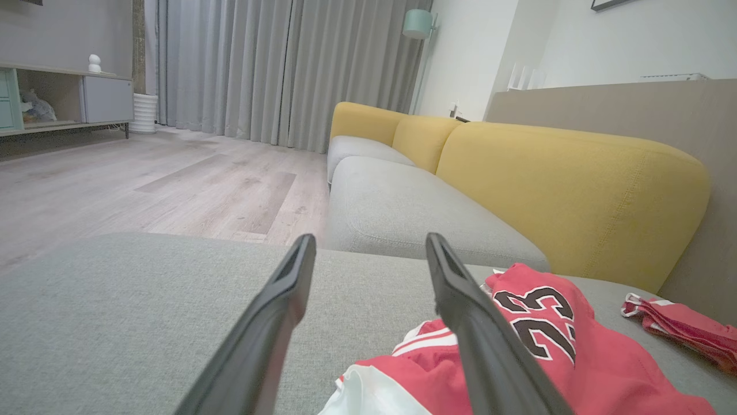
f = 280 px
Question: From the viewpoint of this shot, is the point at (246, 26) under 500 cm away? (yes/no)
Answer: yes

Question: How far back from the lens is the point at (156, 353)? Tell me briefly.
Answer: The camera is separated from the point at (156, 353) by 20.9 cm.

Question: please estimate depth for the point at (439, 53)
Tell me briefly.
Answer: In camera coordinates, the point at (439, 53) has a depth of 277.8 cm.

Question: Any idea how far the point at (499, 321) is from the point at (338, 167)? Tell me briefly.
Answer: The estimated distance from the point at (338, 167) to the point at (499, 321) is 140.4 cm.

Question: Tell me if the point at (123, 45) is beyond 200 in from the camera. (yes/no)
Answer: no

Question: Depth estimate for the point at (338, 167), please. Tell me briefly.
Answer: The range from the camera to the point at (338, 167) is 143.0 cm.

